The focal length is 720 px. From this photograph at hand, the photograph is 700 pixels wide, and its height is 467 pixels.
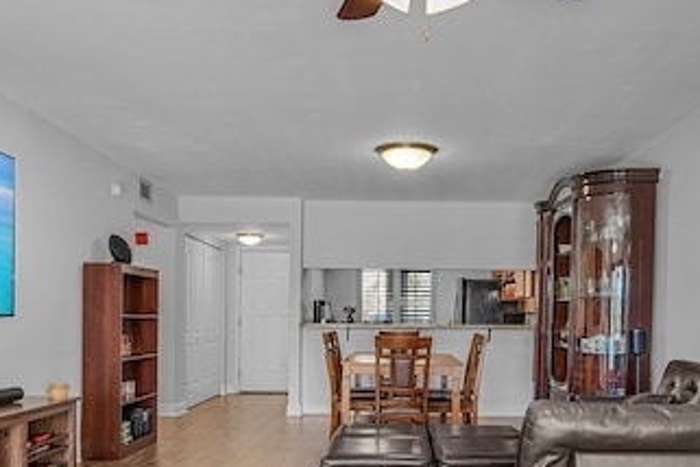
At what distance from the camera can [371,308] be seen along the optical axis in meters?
8.70

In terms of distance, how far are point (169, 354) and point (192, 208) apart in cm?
162

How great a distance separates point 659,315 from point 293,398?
13.5 feet

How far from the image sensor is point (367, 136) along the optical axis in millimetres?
5431

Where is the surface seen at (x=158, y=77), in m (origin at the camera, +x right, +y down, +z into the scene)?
(-1.06, -0.85, 4.25)

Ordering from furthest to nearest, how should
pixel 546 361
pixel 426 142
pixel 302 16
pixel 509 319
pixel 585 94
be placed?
pixel 509 319
pixel 546 361
pixel 426 142
pixel 585 94
pixel 302 16

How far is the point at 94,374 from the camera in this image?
561cm

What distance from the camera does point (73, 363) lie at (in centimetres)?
547

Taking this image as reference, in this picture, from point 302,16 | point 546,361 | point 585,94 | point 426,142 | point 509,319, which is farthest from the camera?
point 509,319

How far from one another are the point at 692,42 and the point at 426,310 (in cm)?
534

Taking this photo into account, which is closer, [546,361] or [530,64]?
[530,64]

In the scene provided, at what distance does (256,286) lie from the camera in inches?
408

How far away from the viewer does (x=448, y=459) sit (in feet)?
10.8

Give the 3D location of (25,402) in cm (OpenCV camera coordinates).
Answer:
(-188, 99, 423)

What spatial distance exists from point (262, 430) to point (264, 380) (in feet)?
11.4

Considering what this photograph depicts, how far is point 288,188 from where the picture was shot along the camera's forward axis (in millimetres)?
7535

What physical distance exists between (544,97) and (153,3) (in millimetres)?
2334

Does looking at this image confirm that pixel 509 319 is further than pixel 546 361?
Yes

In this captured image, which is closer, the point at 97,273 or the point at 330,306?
the point at 97,273

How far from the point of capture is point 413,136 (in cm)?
542

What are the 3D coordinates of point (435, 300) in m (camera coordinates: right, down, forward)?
(1.01, 0.80, 8.46)

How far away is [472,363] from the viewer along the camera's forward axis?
5.45 metres

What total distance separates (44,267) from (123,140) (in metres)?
1.19
